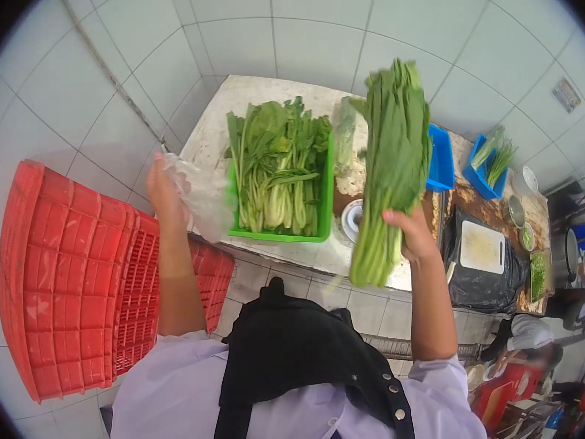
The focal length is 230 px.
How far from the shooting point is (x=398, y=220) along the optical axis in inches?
12.52

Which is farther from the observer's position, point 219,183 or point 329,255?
point 219,183

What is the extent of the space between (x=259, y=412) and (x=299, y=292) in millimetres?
1475

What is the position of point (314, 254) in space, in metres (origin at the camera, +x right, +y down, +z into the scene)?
(0.071, 0.114, 0.732)

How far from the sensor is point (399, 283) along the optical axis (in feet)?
2.293

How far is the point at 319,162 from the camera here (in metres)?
0.737

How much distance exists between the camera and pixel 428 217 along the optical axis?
770 mm

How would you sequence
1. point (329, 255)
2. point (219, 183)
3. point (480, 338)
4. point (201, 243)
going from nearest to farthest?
point (329, 255), point (219, 183), point (201, 243), point (480, 338)

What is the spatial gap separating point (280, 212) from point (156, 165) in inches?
14.95

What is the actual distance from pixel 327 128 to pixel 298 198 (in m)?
0.246

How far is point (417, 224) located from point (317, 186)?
48.1 centimetres

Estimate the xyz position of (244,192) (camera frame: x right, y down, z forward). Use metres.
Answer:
(-0.152, -0.086, 0.696)

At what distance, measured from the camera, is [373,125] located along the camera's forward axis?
30.8cm

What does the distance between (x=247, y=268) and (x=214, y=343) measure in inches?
54.63

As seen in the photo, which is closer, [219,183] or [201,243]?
[219,183]

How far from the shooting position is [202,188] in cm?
82.2

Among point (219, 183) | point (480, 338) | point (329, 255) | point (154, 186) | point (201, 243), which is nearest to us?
point (154, 186)

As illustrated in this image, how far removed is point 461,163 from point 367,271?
36.44 inches

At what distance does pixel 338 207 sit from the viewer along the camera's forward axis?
789 mm

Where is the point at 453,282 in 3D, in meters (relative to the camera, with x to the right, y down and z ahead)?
(0.625, 0.239, 0.685)

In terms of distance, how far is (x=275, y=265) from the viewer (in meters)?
1.580

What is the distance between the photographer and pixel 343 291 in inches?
60.87
